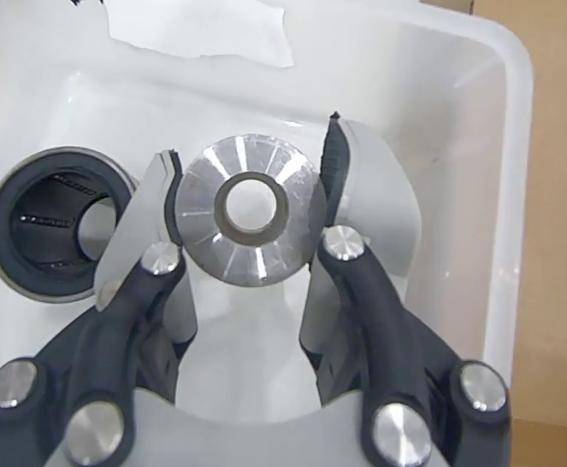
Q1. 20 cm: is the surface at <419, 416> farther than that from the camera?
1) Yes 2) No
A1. 2

